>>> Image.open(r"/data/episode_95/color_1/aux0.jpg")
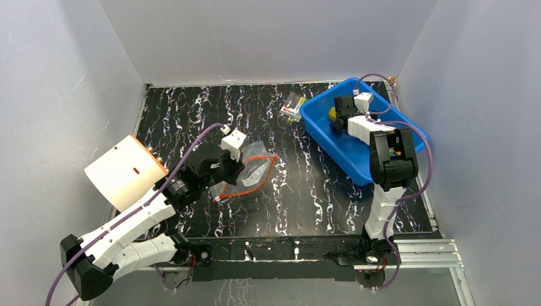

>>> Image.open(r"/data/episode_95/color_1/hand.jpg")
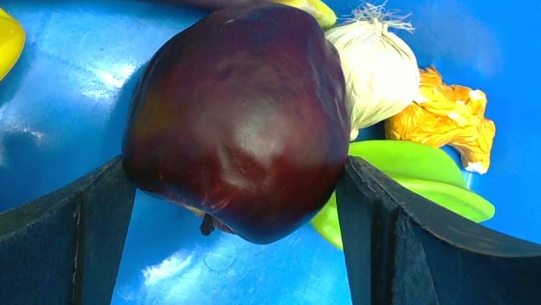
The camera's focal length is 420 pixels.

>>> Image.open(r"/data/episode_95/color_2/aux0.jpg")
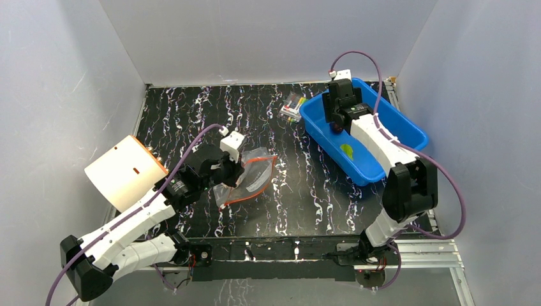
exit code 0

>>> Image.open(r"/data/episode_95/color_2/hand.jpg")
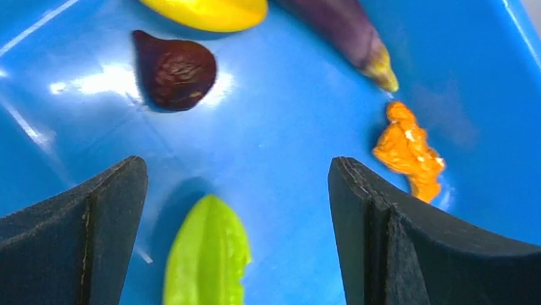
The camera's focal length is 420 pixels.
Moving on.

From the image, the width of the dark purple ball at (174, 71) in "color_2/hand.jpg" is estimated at 0.05 metres.
